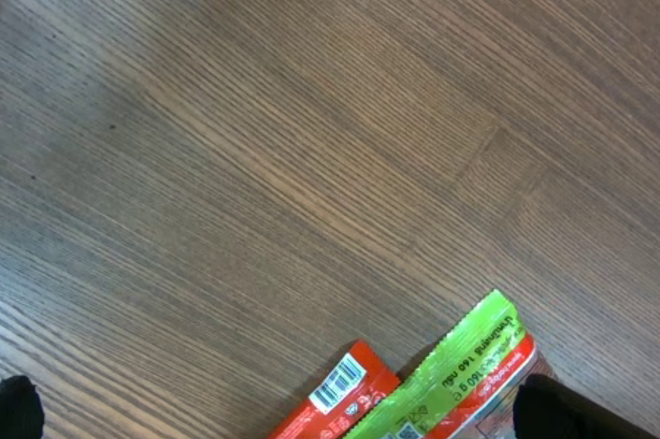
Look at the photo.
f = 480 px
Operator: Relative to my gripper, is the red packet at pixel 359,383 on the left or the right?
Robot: It's right for the red packet at pixel 359,383.
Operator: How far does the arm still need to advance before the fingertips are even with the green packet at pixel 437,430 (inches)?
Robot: Looks like 4.7in.
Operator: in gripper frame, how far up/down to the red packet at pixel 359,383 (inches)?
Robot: Move the gripper 4.6in down.
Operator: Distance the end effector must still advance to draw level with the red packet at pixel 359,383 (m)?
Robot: Approx. 0.127m.
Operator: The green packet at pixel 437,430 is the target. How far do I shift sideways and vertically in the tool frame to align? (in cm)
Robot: Shift 8.7cm to the right and 14.3cm down.
